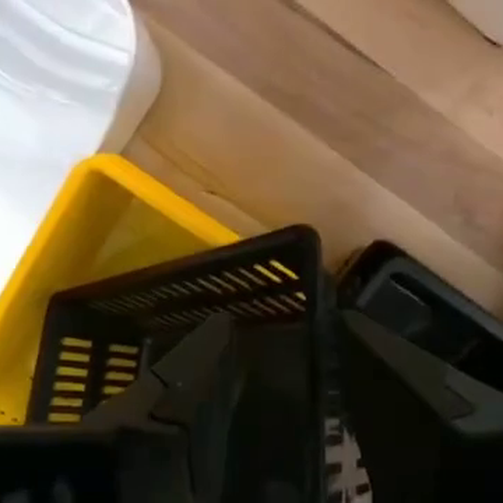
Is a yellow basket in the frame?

yes

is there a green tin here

no

